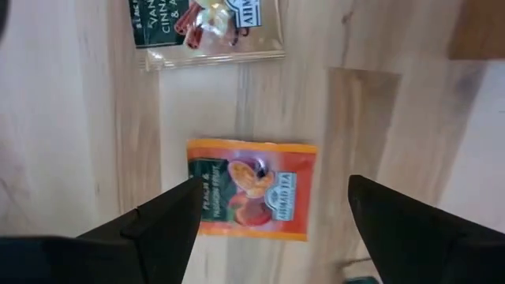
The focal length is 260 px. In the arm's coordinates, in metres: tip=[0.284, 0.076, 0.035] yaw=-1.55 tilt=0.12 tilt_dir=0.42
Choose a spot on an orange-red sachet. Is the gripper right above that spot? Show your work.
Orange-red sachet: pixel (252, 189)
Where the gripper would land: (275, 160)
Offset right in the image ~ -0.013 m
Offset up in the image ~ -0.019 m
Image right, in the arm's axes = (cos(yaw), sin(yaw)) = (cos(-1.55), sin(-1.55)) = (0.021, -1.000)
Image up, in the arm's axes = (-sin(yaw), cos(yaw)) = (1.000, 0.021)
Move = offset right * image right + offset up * image up = -0.013 * (0.021, -1.000) + (-0.019) * (1.000, 0.021) = (-0.019, 0.013) m
Goal = tip + move = (0.284, 0.076) + (-0.019, 0.013) = (0.265, 0.089) m
Distance to move = sqrt((-0.019)**2 + 0.013**2) = 0.023 m
Lined up (within 0.02 m)? 0.023 >= 0.02, so no
